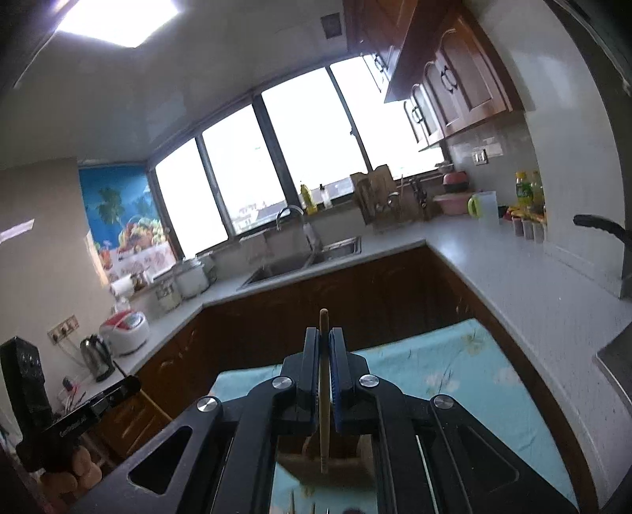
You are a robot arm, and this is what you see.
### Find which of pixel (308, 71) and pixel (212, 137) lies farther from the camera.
Pixel (212, 137).

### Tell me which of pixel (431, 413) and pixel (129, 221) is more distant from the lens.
Pixel (129, 221).

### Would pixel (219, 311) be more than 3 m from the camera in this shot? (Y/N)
N.

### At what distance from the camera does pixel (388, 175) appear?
~1.49 m.

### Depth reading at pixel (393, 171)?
~1.71 m.

